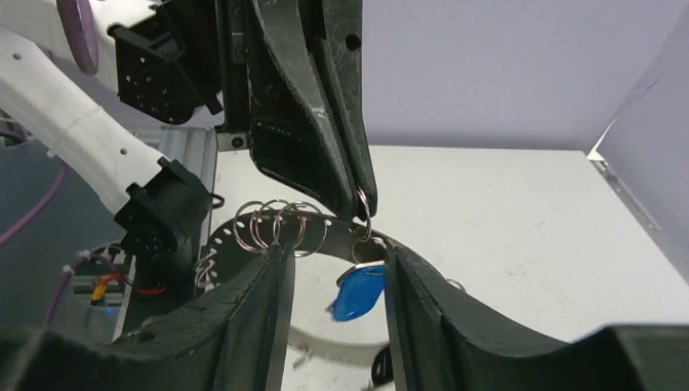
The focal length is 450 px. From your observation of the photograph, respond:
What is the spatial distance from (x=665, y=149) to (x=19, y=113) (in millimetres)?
922

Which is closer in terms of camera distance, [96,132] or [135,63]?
[135,63]

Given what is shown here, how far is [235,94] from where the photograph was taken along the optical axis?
222mm

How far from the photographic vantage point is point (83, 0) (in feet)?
1.041

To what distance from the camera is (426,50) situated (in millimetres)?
710

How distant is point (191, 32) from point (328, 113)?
0.537 feet

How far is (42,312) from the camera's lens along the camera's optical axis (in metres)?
0.484

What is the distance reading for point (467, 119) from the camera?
0.820m

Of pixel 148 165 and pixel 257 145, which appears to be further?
pixel 148 165

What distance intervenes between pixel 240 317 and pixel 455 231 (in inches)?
24.41

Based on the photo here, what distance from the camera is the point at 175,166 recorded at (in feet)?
1.538

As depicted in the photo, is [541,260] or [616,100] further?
[616,100]

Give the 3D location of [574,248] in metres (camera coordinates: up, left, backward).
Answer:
(-0.083, -0.359, -0.685)

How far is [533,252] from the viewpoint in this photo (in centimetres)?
66.6

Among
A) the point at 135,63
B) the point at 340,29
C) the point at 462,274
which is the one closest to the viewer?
the point at 340,29

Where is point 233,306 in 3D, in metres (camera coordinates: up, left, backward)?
(-0.023, 0.023, -0.090)

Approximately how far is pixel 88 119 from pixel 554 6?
66.3 centimetres

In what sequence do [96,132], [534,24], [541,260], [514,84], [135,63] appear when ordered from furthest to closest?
[514,84] > [534,24] > [541,260] > [96,132] > [135,63]

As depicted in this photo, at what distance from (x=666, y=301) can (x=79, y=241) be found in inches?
32.03

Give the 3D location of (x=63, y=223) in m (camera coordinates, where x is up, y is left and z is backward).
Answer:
(-0.036, 0.364, -0.574)

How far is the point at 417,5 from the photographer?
0.656 metres

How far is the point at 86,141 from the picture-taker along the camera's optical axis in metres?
0.421

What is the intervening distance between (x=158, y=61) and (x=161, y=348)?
280mm
